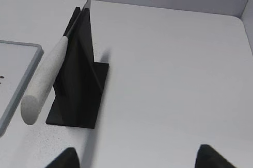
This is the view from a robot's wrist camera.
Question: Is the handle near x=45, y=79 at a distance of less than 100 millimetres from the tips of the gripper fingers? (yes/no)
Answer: No.

